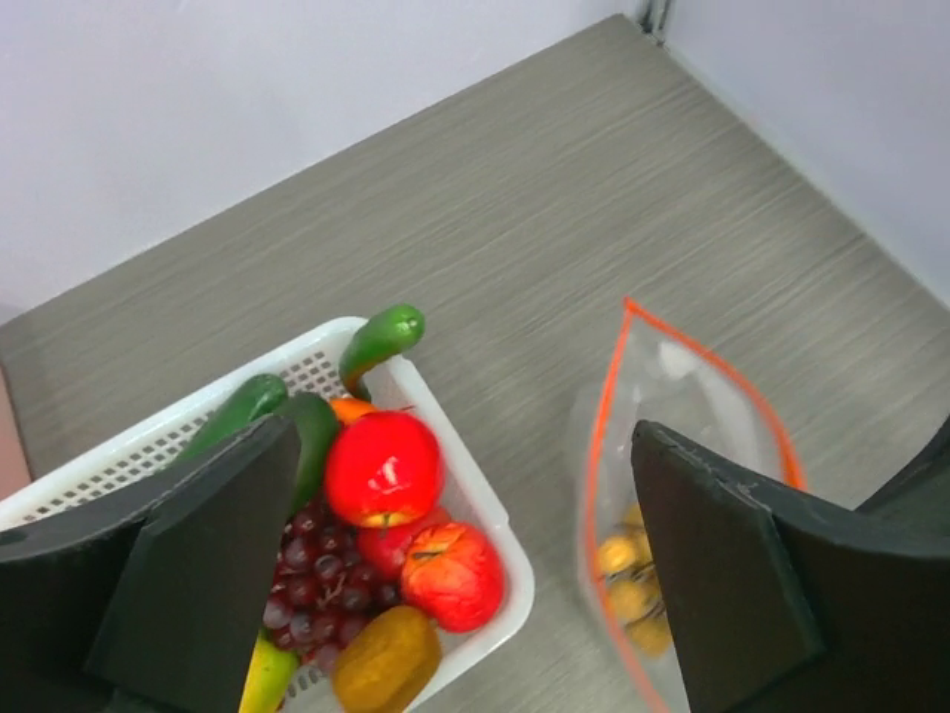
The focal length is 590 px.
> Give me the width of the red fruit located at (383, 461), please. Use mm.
Approximately 75 millimeters.
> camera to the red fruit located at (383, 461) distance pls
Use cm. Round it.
Approximately 37 centimeters.
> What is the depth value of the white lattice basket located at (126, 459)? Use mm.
I'd estimate 429 millimeters.
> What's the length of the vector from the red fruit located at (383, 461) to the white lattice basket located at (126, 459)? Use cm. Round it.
Looks like 21 centimeters.
